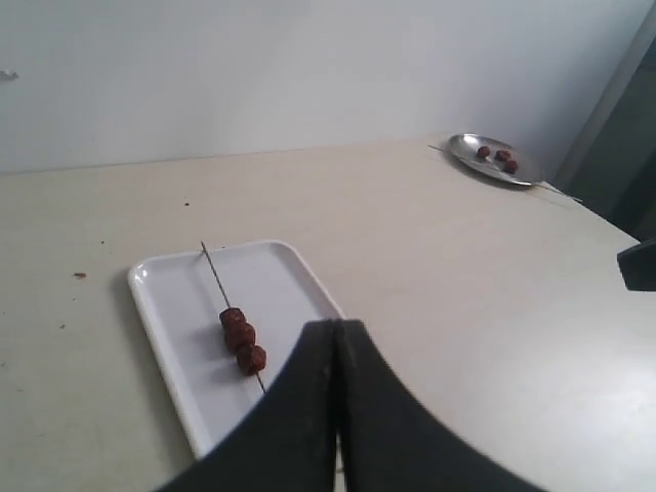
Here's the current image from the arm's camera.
Which of the spot at pixel <650, 32> and the spot at pixel <268, 269> is at the front, depth-wise?

spot at pixel <268, 269>

How far does the spot at pixel <312, 124> lie from the point of view of this shot? Give it in centimeters. Digits only.

84.2

What's the z-distance of the spot at pixel <392, 438> from the camera? Give it in centimeters. Digits only.

7.0

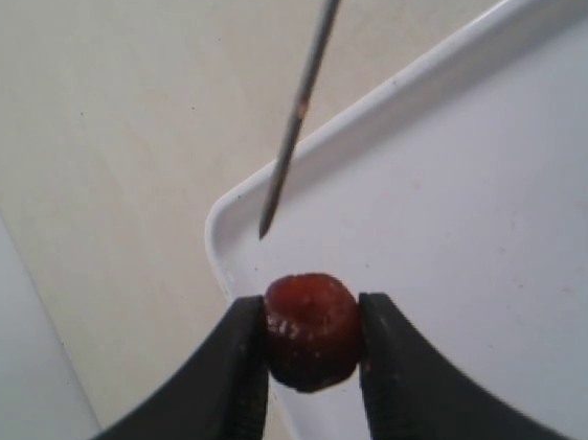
Which of the spot at pixel <532, 297> and the spot at pixel <217, 354> is at the front, depth-wise?

spot at pixel <217, 354>

How far does the spot at pixel <63, 115> lie from the point of view of this shot? Give it in centimeters. Digits only.

35.8

What's the z-distance of the spot at pixel <393, 101> from the camera? Give it in centimeters. Digits only.

20.6

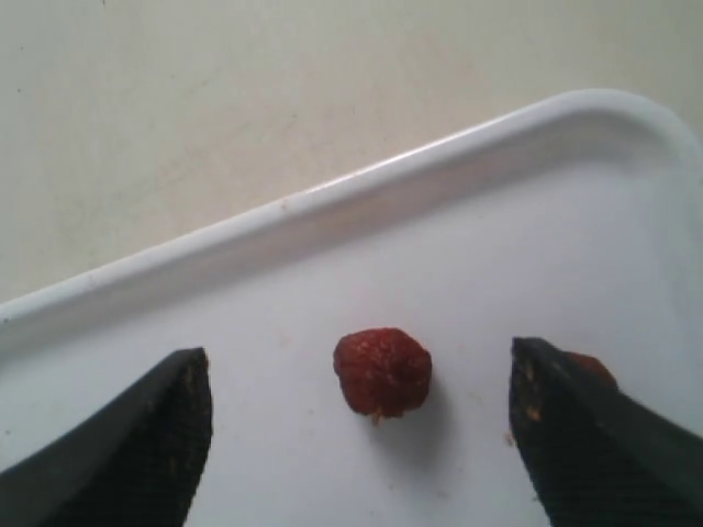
How far does the spot at pixel <223, 505> lie from the point of view of this shot? Give it in centimeters. Digits only.

17.7

What's the z-distance of the spot at pixel <129, 220> from the camera? Give it in centimeters. Digits only.

18.7

